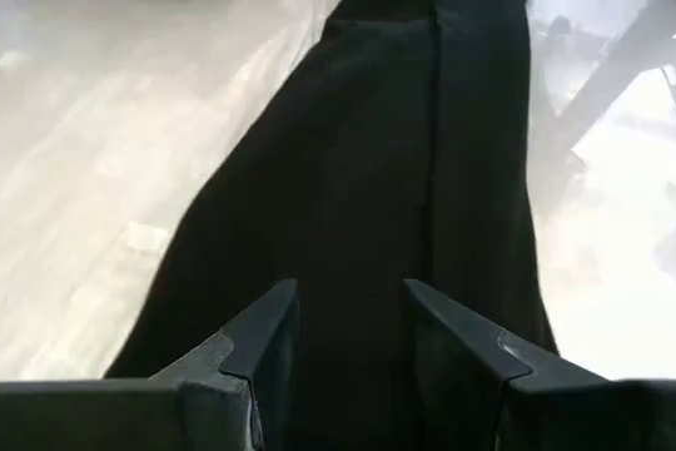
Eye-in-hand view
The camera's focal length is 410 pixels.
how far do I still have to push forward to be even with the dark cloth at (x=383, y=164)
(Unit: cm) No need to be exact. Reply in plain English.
The axial distance from the jaws to the dark cloth at (x=383, y=164) is 11 centimeters.

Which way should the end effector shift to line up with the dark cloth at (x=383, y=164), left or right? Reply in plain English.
With the gripper as reference, the dark cloth at (x=383, y=164) sits to the right.

